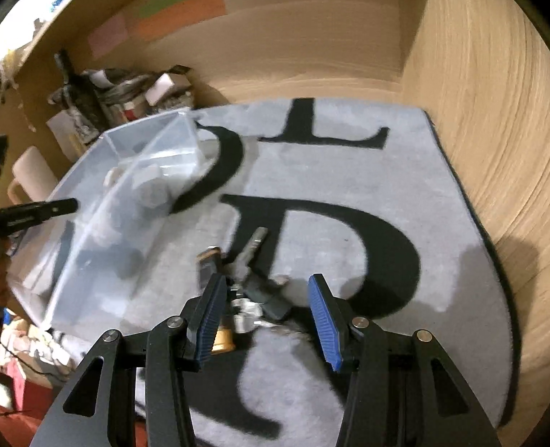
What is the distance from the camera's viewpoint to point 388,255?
0.153 meters

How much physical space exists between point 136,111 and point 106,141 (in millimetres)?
151

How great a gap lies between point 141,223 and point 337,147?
0.752 feet

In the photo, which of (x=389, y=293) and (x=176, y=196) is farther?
(x=176, y=196)

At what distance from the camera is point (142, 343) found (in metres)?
0.065

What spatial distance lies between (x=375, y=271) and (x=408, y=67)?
0.358m

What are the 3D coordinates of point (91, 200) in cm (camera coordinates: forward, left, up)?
(23.6, 26.0, 3.4)

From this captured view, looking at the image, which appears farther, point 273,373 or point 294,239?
point 294,239

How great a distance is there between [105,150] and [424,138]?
0.446m

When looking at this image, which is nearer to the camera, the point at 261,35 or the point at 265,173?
the point at 265,173

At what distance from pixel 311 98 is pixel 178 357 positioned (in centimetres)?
39.4

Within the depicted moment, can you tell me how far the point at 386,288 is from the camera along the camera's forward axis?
0.137 m

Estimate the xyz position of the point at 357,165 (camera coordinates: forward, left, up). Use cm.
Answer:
(22.6, -9.0, 6.3)

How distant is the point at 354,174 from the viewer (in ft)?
0.712

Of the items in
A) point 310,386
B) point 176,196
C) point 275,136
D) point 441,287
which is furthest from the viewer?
point 275,136

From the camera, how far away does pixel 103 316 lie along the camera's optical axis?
14.1cm

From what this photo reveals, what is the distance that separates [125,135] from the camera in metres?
0.247

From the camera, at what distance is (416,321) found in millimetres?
117

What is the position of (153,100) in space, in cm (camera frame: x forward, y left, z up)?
(35.1, 24.3, 25.1)

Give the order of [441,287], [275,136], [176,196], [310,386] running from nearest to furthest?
[310,386]
[441,287]
[176,196]
[275,136]

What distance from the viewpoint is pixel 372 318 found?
0.413ft

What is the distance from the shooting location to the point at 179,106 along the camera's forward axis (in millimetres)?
358

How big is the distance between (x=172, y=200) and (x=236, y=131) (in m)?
0.152
